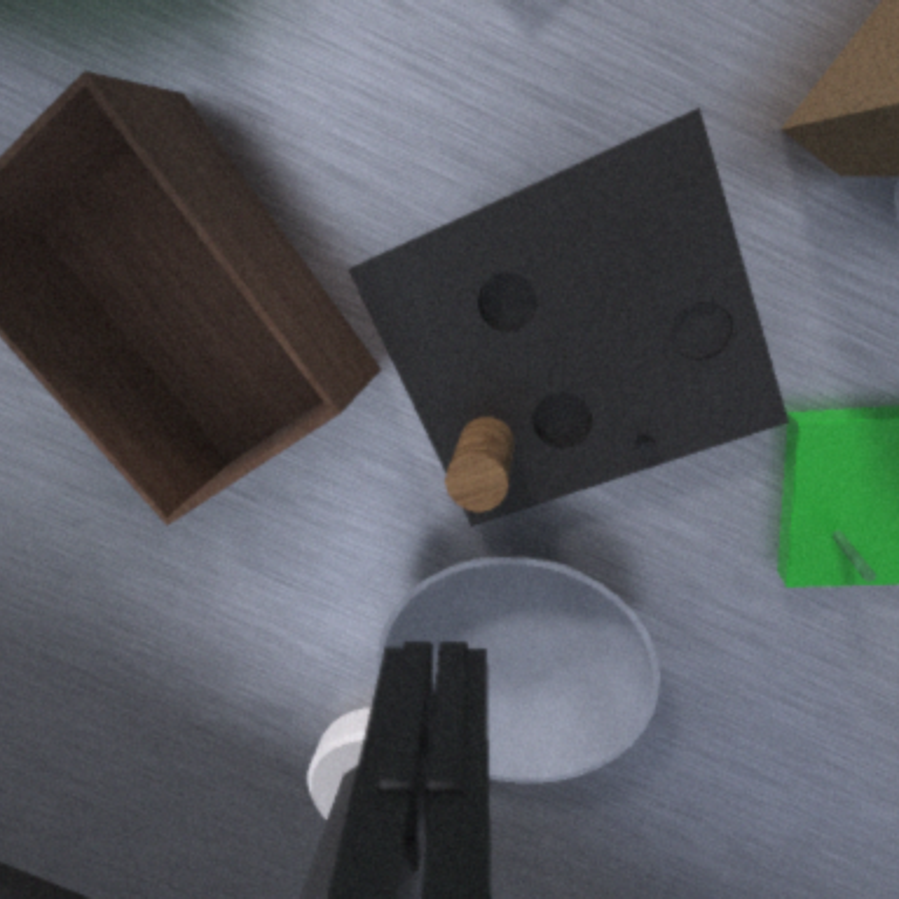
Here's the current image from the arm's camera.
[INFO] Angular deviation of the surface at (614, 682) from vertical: 46 degrees
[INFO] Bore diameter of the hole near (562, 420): 0.024 metres
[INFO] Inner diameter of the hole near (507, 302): 0.023 metres
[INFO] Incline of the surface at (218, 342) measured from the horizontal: 0 degrees
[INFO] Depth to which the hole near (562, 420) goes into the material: 0.010 metres
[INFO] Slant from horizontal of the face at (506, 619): 0 degrees
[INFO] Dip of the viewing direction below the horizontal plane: 66 degrees
